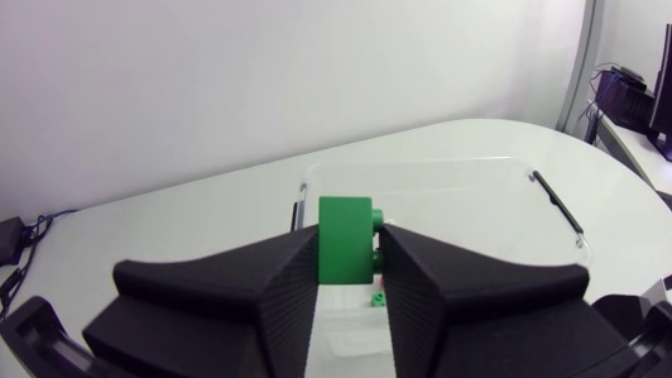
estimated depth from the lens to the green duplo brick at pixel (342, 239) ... 101 millimeters
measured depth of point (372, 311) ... 185 millimeters
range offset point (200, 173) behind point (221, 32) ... 161 millimeters
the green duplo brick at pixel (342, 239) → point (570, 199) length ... 657 millimeters
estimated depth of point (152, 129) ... 488 millimeters
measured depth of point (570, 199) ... 492 millimeters
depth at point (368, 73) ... 610 millimeters
